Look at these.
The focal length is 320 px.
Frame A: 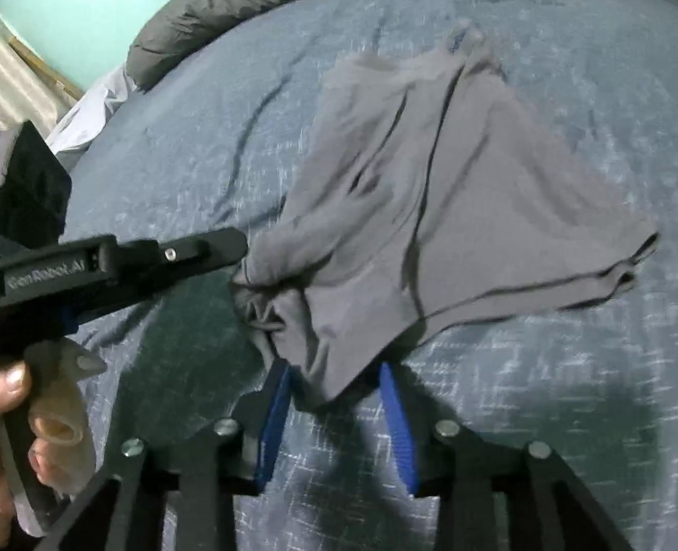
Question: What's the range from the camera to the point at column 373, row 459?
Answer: 11.1 centimetres.

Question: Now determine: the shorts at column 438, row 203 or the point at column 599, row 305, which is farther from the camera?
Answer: The shorts at column 438, row 203.

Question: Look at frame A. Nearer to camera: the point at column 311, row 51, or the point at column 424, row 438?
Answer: The point at column 424, row 438.

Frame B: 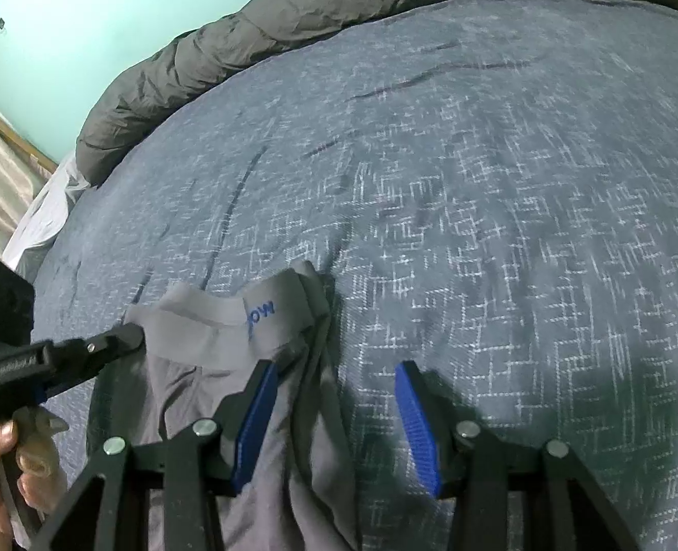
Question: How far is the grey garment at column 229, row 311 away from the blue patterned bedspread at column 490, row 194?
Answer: 17.0 centimetres.

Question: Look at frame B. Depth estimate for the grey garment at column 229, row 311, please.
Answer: 18.7 centimetres.

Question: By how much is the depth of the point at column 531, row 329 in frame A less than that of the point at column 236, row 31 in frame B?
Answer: 42.6 centimetres.

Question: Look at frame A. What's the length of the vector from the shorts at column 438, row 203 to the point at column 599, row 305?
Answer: 9.5 centimetres.

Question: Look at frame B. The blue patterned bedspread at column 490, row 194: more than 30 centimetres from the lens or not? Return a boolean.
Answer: False

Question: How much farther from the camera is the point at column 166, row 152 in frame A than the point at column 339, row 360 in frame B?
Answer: 20.6 centimetres.

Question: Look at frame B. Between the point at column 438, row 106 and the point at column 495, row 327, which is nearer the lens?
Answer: The point at column 495, row 327.

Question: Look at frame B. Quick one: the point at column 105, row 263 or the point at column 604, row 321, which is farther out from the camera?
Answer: The point at column 105, row 263.

